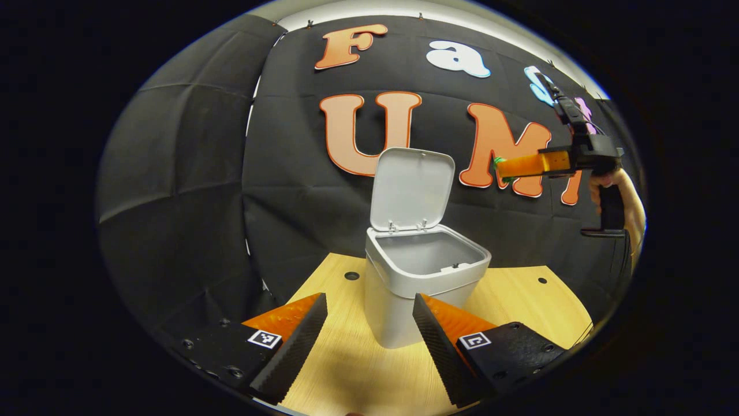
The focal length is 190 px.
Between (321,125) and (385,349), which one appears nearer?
(385,349)

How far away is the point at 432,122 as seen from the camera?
0.477 meters

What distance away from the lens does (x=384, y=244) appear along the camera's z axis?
437mm

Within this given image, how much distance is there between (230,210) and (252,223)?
127 millimetres

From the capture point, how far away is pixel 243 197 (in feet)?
1.975

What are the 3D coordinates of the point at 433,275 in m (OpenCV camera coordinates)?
(0.094, 0.105, 0.254)

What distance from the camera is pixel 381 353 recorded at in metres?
0.346

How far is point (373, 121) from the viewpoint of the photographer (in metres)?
0.517

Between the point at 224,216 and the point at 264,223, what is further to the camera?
the point at 264,223

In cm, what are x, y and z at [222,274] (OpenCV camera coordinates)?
(-57.7, 26.8, 51.2)

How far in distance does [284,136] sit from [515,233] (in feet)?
3.233

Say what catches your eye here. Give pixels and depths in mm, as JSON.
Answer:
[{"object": "bin", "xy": [404, 294], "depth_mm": 259}]

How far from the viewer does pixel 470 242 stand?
1.203ft

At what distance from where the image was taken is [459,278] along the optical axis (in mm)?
273

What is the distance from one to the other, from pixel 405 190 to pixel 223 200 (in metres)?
0.607

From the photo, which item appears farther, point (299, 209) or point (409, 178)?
point (299, 209)

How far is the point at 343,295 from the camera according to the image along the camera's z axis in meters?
0.580

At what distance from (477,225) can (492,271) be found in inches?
11.96
